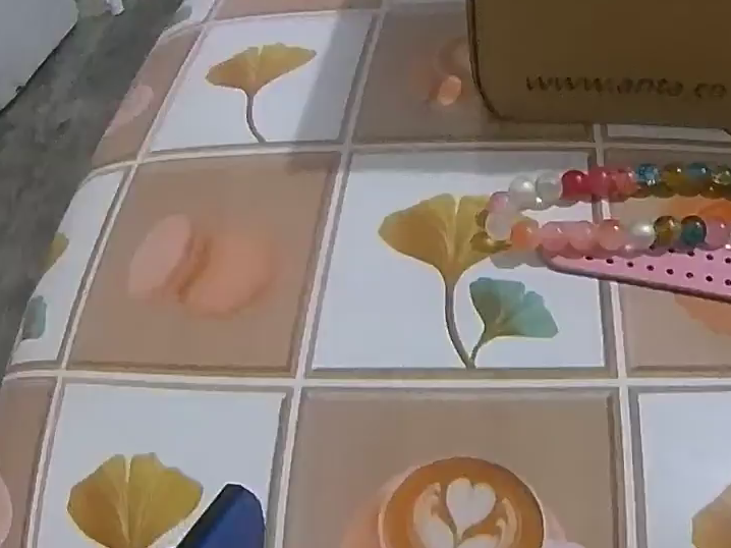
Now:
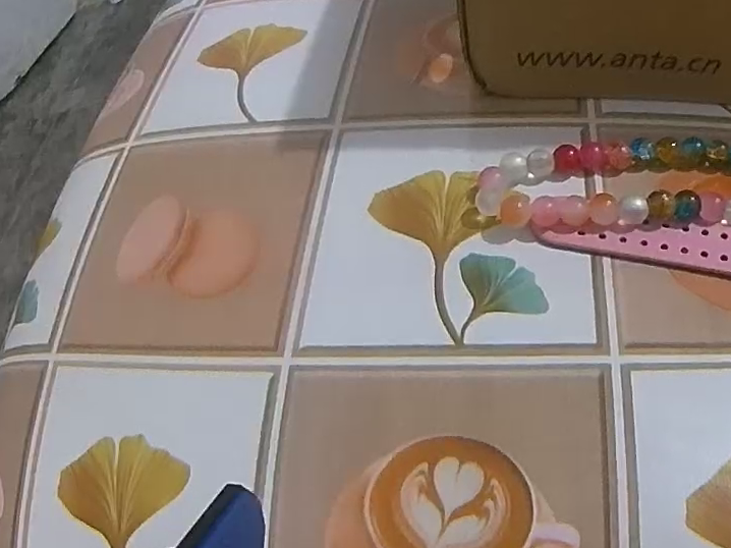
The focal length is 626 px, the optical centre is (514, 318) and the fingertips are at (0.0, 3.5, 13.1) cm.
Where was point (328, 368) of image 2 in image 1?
[341, 389]
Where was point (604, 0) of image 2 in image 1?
[611, 28]
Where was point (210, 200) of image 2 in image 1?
[220, 219]
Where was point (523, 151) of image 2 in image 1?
[531, 175]
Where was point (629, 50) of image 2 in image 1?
[636, 75]
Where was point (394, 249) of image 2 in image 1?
[405, 271]
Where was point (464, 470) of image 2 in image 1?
[476, 490]
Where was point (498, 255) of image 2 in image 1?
[507, 279]
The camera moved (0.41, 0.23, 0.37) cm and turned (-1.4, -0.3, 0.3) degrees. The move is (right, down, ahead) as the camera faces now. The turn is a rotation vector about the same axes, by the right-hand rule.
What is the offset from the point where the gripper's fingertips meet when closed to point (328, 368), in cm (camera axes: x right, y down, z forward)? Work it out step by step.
Same point in image 1: (341, 389)
Lens distortion: too large to triangulate
Estimated depth ≈ 17.8 cm
Right of the camera ≈ -5.5 cm
Down from the camera ≈ 1.5 cm
Offset = (right, down, depth) − fingertips = (-5.5, 1.5, 17.8) − (0.0, 3.5, 13.1) = (-5.5, -2.0, 4.7) cm
Is that point where the fingertips would close? no
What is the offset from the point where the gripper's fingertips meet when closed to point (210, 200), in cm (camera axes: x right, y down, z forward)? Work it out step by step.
Same point in image 1: (220, 219)
Lens distortion: too large to triangulate
Estimated depth ≈ 21.0 cm
Right of the camera ≈ -11.3 cm
Down from the camera ≈ -4.4 cm
Offset = (right, down, depth) − fingertips = (-11.3, -4.4, 21.0) − (0.0, 3.5, 13.1) = (-11.3, -7.9, 7.9) cm
Is that point where the fingertips would close? no
